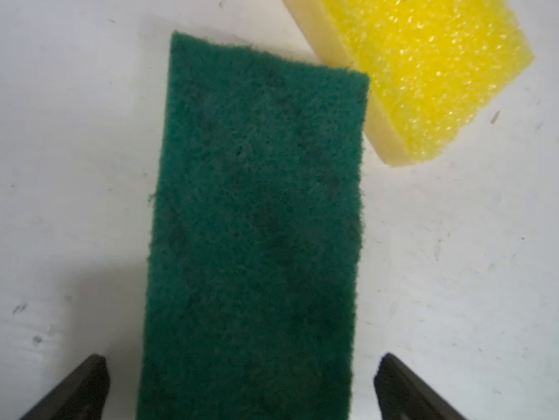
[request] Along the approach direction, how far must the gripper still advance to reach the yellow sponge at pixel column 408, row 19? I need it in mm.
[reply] 58 millimetres.
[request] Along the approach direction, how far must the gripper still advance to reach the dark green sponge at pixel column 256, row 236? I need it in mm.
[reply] 15 millimetres.
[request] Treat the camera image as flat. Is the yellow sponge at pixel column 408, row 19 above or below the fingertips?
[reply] Above.
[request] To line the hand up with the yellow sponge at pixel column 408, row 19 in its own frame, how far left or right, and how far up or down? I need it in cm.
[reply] Right by 6 centimetres; up by 10 centimetres.
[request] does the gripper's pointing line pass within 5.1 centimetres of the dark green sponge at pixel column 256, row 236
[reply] Yep.
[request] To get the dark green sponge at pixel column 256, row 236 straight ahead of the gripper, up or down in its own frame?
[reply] Up.
